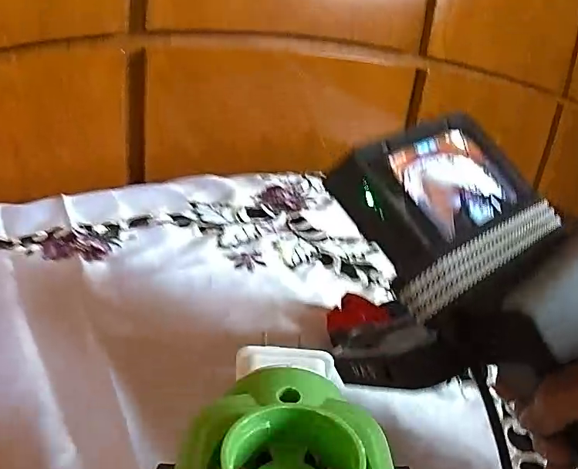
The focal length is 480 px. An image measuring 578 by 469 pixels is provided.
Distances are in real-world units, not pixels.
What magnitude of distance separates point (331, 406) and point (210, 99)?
47.9 centimetres

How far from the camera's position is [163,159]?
0.532 meters

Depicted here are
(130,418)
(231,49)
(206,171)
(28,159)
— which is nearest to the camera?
(130,418)

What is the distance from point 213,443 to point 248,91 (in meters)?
0.499

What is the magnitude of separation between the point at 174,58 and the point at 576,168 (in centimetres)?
85.2

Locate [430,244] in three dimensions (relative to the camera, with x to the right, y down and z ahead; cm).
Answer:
(5.1, 0.2, 16.6)

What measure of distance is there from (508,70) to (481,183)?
63.1 cm

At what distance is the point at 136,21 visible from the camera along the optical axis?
445 mm

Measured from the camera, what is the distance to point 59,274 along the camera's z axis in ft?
1.038

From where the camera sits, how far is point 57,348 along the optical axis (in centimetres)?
24.9

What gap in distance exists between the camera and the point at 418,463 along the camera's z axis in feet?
0.691

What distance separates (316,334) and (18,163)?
370mm

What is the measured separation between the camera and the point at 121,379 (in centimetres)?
23.5

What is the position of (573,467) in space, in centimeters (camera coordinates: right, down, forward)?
(13.1, 9.7, 16.7)

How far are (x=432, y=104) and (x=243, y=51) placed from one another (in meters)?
0.297

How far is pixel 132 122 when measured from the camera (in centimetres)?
49.4

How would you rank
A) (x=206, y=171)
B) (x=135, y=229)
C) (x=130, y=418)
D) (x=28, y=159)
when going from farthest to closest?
(x=206, y=171) > (x=28, y=159) > (x=135, y=229) > (x=130, y=418)

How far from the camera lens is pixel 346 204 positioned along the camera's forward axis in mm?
196

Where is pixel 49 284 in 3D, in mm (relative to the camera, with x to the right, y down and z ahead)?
(-168, 28, 305)

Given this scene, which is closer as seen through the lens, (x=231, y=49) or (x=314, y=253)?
(x=314, y=253)

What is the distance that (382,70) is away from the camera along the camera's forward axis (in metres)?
0.603

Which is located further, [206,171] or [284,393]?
[206,171]
